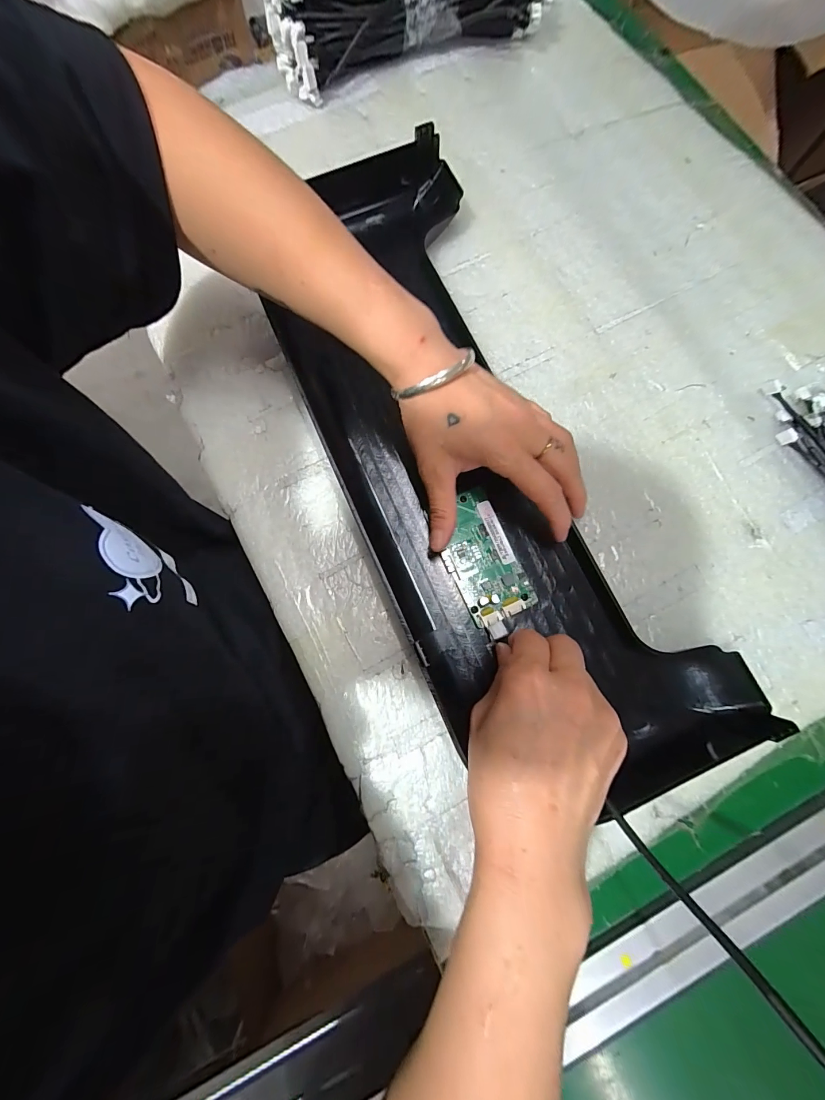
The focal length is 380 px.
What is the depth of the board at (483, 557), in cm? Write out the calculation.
Edges: (460, 494), (520, 614)
Physical size ≈ 9.6 cm
Size in the image = √((520 - 460)² + (614 - 494)²) = 134 px
Distance from the camera = focal length · physical size / size in the image = 380 · 9.6 / 134 = 27.2 cm
